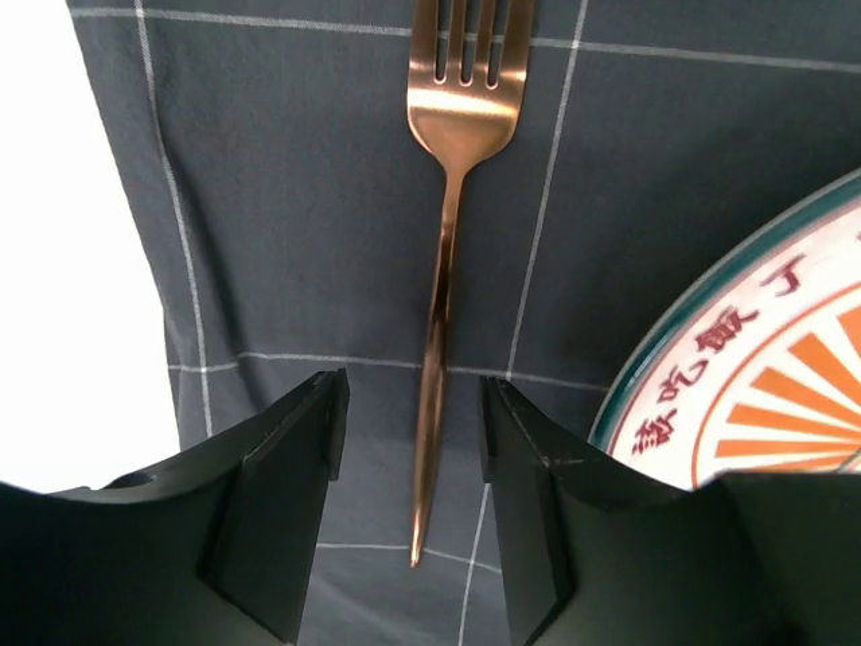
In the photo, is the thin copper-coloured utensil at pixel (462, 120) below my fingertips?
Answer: No.
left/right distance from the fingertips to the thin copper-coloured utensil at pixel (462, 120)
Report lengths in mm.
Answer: In the left-right direction, the thin copper-coloured utensil at pixel (462, 120) is displaced from the claw by 13 millimetres right.
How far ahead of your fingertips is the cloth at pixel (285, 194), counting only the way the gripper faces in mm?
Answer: Looking down the gripper's axis, the fingertips are behind the cloth at pixel (285, 194) by 33 millimetres.
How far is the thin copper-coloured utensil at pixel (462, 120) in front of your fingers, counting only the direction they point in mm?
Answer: Ignoring sideways offset, the thin copper-coloured utensil at pixel (462, 120) is ahead of the fingertips along the tool axis by 34 millimetres.
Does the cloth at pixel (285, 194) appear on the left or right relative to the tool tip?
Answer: The side of the gripper that the cloth at pixel (285, 194) is on is the left.
